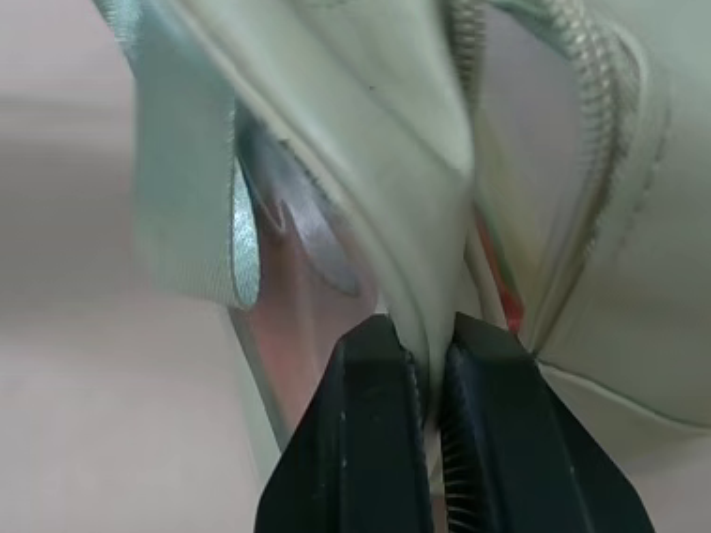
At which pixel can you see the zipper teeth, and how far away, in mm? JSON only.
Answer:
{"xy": [603, 89], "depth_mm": 83}

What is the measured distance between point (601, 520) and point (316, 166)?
46 millimetres

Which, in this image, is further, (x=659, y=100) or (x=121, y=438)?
(x=121, y=438)

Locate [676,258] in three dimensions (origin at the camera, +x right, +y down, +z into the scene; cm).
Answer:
(4.2, -0.1, 9.6)

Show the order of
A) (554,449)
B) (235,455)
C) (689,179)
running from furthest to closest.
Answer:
1. (235,455)
2. (689,179)
3. (554,449)

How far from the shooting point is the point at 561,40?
0.086 meters

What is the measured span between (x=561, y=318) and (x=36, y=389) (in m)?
0.165

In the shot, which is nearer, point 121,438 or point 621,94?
point 621,94

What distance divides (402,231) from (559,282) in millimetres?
28

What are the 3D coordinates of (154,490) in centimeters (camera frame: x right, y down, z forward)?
(-5.3, 5.9, 19.3)

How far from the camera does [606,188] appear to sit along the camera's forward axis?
87 millimetres

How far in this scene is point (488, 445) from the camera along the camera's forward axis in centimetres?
6.8

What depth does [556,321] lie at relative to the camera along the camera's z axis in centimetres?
10.2

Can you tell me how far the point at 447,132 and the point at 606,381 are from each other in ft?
0.170

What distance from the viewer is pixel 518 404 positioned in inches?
2.85

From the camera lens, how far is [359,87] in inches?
3.38

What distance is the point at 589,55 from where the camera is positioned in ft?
0.272

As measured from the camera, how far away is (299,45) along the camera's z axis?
8.7 cm
